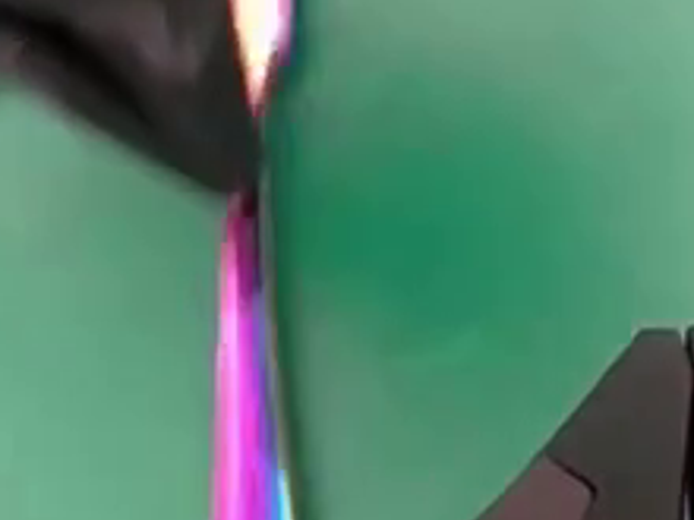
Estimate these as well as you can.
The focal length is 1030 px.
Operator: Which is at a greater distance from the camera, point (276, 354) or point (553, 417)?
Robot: Point (276, 354), I'd say.
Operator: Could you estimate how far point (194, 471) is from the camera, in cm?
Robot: Looks like 21.2 cm.
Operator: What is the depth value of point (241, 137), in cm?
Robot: The depth is 20.5 cm.
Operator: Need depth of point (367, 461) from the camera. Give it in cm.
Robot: Looks like 19.7 cm.
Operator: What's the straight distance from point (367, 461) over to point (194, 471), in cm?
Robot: roughly 3.6 cm
